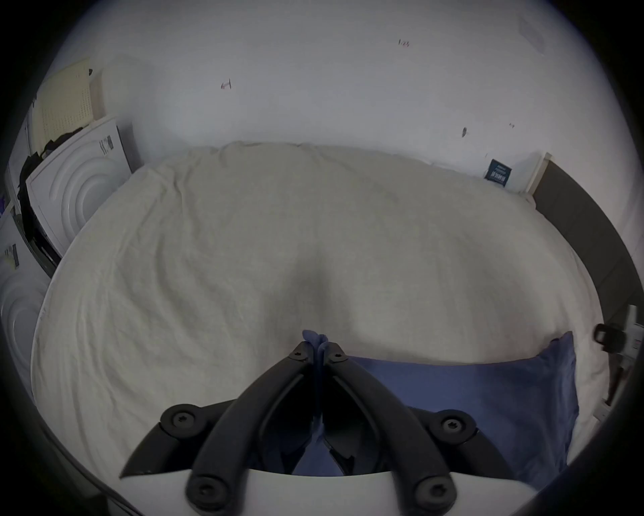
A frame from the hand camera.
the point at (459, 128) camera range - 21 in
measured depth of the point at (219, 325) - 7 in
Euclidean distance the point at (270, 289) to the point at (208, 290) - 3 in
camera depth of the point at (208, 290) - 8 in
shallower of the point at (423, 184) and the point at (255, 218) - the point at (255, 218)
